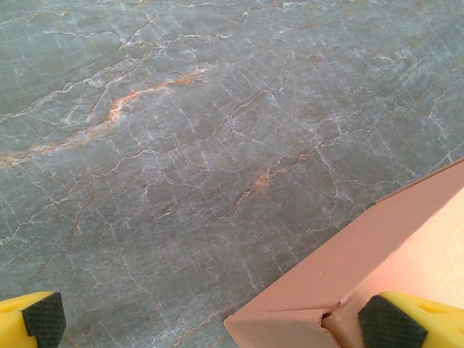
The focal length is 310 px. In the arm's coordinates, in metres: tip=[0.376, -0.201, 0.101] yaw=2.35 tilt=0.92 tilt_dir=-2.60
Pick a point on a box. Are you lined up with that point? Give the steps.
Box: pixel (407, 255)
Where the gripper would land if lowered vertically: (169, 321)
Error right in the image ≈ 0.081 m
Error up in the image ≈ 0.021 m
Image right, in the arm's axes = (cos(yaw), sin(yaw)) = (cos(2.35), sin(2.35)) = (-0.703, 0.711)
Image up, in the arm's axes = (-sin(yaw), cos(yaw)) = (-0.711, -0.703)
Move = error right · image right + error up · image up = 0.081 · (-0.703, 0.711) + 0.021 · (-0.711, -0.703) = (-0.072, 0.043) m
New position = tip + move = (0.376, -0.201) + (-0.072, 0.043) = (0.304, -0.158) m
Length of the move = √((-0.072)² + 0.043²) = 0.084 m
Lined up (within 0.02 m)? 0.084 ≥ 0.02, so no
